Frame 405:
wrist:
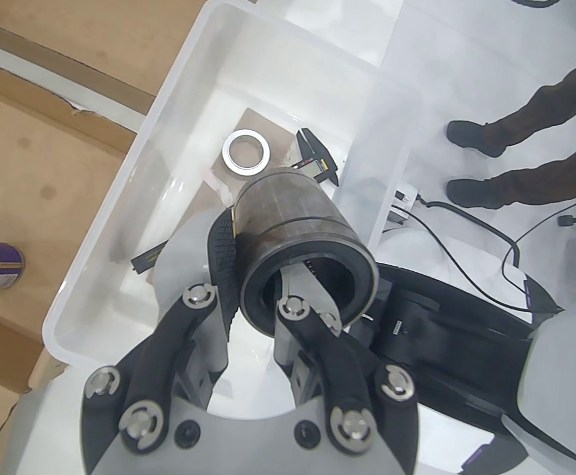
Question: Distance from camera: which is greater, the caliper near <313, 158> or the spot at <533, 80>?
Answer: The spot at <533, 80>.

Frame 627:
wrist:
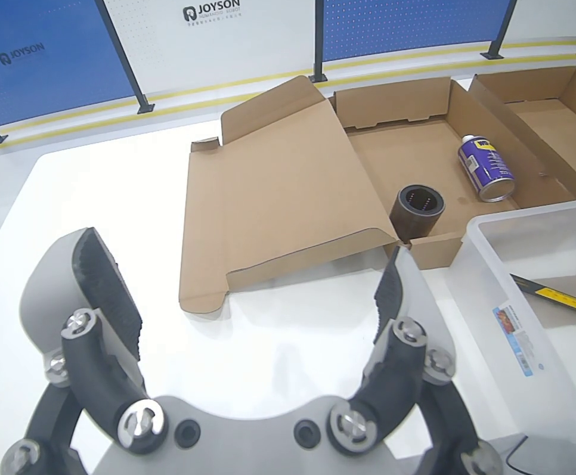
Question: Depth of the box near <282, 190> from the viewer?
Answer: 41.0 cm.

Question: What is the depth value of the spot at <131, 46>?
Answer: 191.1 cm.

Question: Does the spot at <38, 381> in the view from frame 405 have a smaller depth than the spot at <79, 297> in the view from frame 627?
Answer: No.

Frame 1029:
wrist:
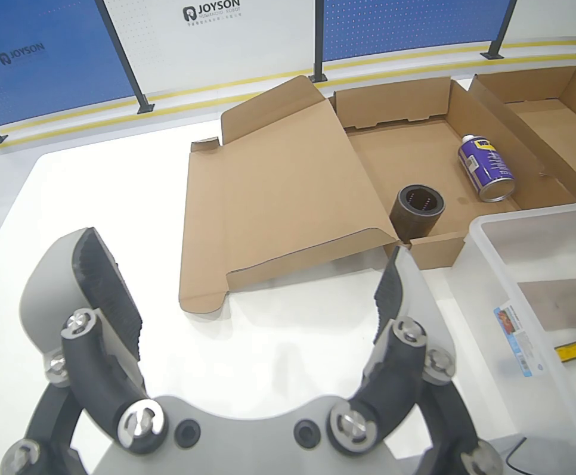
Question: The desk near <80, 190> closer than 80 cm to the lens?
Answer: Yes.

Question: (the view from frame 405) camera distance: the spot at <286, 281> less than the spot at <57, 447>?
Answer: Yes.

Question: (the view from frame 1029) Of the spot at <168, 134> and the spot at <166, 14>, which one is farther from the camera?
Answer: The spot at <166, 14>.

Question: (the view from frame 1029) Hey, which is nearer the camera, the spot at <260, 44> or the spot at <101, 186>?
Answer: The spot at <101, 186>.

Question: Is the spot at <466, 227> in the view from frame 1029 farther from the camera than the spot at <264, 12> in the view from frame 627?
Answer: No.

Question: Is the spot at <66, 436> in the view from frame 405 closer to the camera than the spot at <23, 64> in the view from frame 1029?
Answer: Yes.

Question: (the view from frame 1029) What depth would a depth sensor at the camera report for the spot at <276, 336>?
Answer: 32.8 cm.

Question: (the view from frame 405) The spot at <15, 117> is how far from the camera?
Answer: 23.8 cm.

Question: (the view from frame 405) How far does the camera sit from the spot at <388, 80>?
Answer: 24.6 cm.

